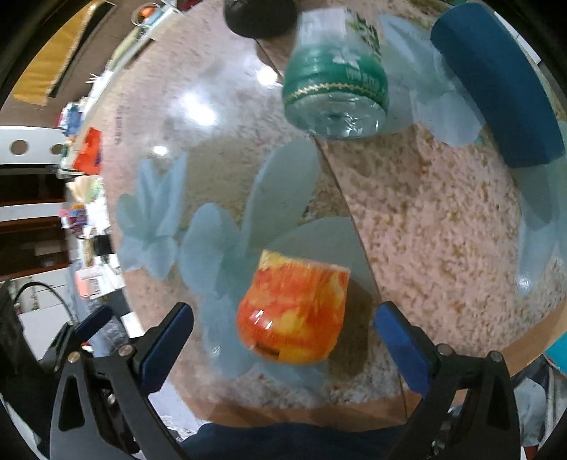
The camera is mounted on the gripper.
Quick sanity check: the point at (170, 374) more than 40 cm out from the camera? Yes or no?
no
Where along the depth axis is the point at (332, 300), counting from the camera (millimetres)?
about 110 mm
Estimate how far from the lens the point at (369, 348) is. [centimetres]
about 14.8 cm
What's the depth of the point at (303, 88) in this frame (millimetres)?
about 86 mm
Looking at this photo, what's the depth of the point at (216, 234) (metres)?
about 0.183 m
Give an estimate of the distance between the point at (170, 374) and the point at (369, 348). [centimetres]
about 28.9 cm
